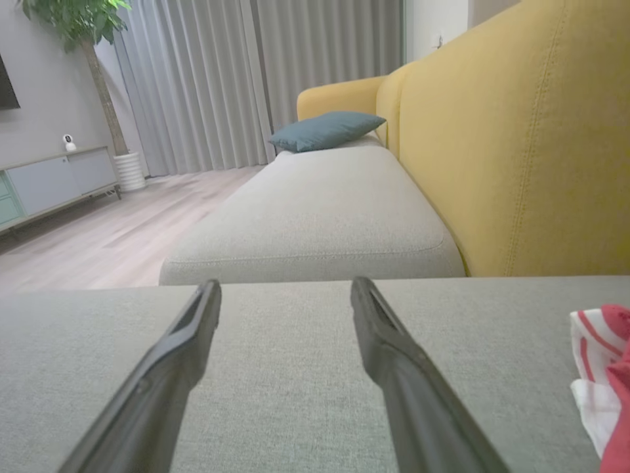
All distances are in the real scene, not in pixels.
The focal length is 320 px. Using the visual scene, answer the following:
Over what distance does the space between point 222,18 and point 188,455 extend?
12.859 feet

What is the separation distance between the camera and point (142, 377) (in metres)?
0.07

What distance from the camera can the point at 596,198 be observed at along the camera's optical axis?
0.41 m

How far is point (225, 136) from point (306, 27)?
134.0 cm

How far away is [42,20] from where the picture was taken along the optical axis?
2.55 metres

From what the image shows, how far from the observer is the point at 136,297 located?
1.269ft

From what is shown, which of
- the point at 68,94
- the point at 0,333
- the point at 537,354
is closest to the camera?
the point at 537,354

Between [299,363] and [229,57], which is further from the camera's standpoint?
[229,57]

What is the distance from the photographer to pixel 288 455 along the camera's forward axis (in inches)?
6.79

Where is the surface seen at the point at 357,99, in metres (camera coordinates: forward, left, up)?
(2.621, -0.323, 1.048)

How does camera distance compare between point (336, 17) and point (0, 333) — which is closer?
point (0, 333)

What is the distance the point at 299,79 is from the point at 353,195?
308.8 cm

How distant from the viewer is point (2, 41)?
2193 millimetres

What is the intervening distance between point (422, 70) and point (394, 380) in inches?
44.06

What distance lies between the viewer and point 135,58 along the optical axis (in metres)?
3.43

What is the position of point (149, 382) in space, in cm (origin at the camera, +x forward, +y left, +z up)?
(6.4, 3.6, -3.1)

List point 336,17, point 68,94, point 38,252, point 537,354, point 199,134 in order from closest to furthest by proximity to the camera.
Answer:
1. point 537,354
2. point 38,252
3. point 68,94
4. point 336,17
5. point 199,134

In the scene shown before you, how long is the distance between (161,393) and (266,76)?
149.37 inches

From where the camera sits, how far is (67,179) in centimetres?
231.2

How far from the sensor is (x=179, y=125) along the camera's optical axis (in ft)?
12.00

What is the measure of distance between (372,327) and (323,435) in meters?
0.14

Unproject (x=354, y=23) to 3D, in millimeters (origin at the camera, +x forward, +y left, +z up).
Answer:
(3213, -356, 1985)

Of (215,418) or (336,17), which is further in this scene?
(336,17)
